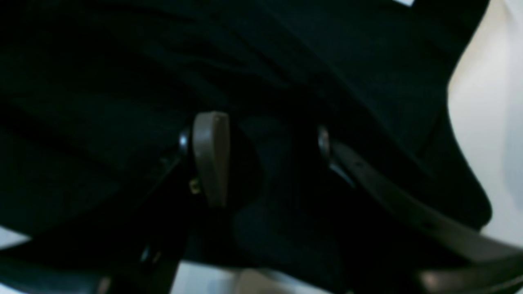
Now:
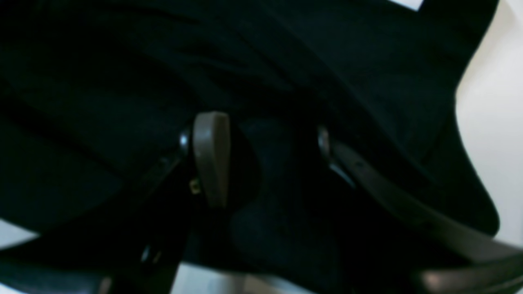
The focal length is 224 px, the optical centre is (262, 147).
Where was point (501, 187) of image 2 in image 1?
[467, 127]
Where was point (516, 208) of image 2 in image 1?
[482, 147]
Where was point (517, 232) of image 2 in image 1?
[484, 169]
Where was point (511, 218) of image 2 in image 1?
[477, 156]
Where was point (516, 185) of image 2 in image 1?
[481, 125]
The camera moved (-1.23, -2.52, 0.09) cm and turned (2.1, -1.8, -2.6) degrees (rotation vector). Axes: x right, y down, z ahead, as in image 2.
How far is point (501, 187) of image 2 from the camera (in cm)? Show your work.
Match in image 1: (467, 127)
Lens distortion: too large to triangulate
Estimated depth ~ 12.9 cm
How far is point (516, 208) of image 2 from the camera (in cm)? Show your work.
Match in image 1: (482, 147)
Lens distortion: too large to triangulate
Estimated depth ~ 12.8 cm
